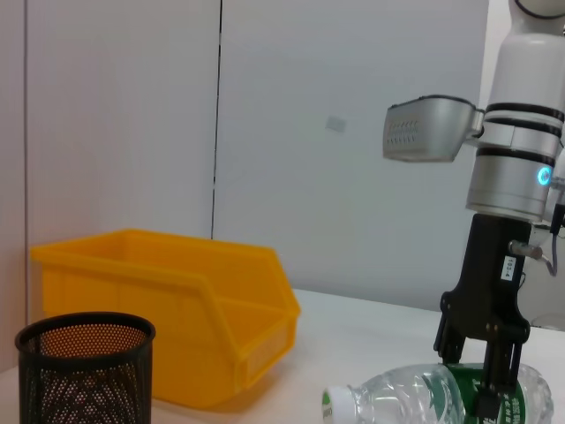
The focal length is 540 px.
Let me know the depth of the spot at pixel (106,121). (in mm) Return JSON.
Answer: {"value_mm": 614}
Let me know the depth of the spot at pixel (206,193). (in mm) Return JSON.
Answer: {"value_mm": 863}
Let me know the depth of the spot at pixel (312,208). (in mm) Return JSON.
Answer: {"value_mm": 846}
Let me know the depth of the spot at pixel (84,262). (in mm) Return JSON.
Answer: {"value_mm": 473}
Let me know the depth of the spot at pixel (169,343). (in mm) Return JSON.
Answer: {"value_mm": 449}
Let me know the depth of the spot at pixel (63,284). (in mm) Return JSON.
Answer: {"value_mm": 492}
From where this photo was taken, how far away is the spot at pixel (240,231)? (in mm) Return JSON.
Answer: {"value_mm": 880}
